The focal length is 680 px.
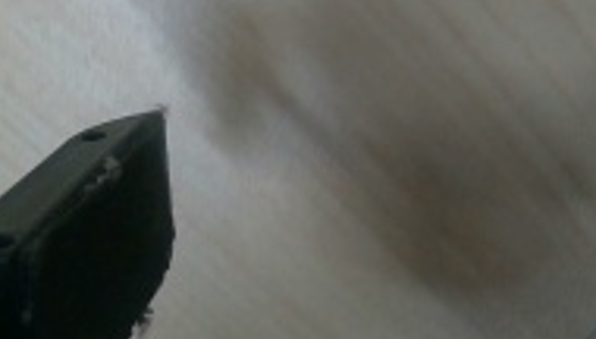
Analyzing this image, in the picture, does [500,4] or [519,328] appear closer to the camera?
[500,4]

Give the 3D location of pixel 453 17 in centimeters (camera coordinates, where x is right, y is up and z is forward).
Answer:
(2.5, 2.4, 10.5)

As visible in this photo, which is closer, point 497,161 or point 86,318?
point 86,318

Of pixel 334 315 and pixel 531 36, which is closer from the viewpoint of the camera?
pixel 531 36

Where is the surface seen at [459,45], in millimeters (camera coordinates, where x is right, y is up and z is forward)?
(26, 20, 107)

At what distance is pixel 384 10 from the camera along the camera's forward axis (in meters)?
0.11

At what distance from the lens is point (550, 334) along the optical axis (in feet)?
0.42

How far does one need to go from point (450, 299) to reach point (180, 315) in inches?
2.08

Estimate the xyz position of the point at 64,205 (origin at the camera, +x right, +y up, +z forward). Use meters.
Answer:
(-0.024, -0.004, 0.073)

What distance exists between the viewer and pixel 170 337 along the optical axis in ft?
0.47

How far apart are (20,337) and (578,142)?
0.285 ft

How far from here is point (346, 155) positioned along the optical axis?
11.9 cm

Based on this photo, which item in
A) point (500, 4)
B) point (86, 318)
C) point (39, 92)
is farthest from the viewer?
point (39, 92)

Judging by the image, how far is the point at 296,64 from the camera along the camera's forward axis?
11.3 cm

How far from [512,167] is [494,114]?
0.034 feet

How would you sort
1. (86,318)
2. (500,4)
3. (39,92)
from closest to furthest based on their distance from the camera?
(86,318) < (500,4) < (39,92)

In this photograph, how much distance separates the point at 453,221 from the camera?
0.12 metres

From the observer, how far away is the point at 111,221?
82mm

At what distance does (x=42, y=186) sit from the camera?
0.08 m

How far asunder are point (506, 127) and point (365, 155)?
2.5 centimetres

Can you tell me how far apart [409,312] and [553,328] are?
27 mm

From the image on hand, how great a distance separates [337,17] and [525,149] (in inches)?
1.52

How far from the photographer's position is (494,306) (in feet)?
0.41
